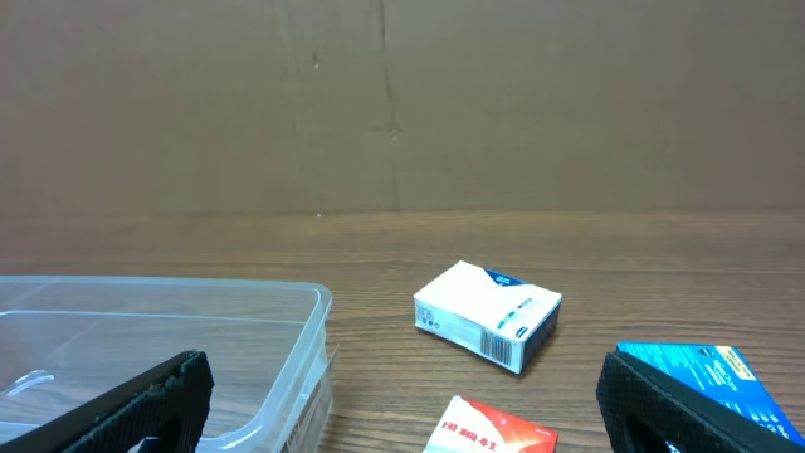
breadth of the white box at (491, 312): 112 mm
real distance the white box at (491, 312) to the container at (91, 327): 345 mm
